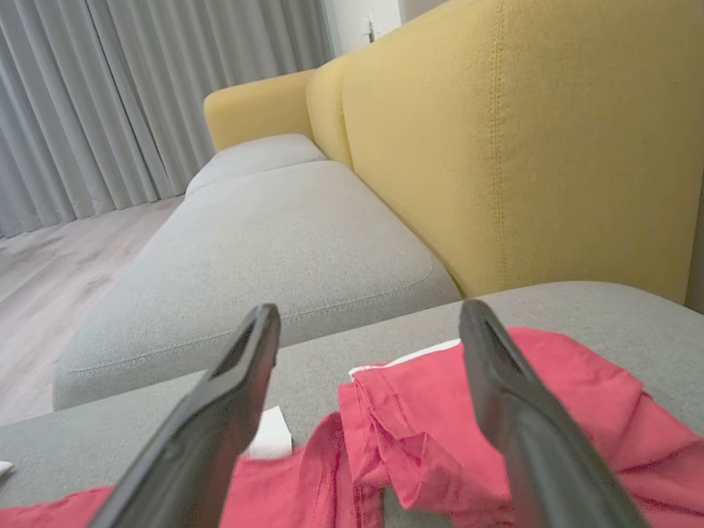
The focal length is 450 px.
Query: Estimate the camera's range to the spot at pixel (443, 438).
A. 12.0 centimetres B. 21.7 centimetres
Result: B
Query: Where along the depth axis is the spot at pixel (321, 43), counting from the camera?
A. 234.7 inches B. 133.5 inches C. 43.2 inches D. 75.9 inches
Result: B
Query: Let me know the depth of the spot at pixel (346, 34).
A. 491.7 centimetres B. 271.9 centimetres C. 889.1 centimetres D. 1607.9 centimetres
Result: B
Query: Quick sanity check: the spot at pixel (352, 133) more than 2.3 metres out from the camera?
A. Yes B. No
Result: B
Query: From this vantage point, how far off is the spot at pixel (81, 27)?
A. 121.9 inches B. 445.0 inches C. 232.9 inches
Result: A
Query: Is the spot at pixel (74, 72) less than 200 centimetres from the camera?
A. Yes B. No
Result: B
